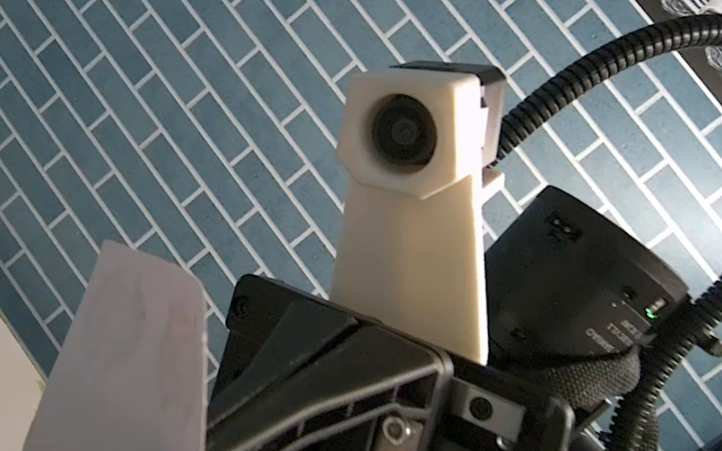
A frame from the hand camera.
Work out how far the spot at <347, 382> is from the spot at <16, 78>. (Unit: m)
about 0.66 m

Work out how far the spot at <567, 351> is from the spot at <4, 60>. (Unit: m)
about 0.67 m

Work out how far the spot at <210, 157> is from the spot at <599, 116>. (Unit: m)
about 0.44 m

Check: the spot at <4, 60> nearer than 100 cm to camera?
yes

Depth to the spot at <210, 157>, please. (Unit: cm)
about 66 cm

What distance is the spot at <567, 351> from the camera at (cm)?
about 23 cm

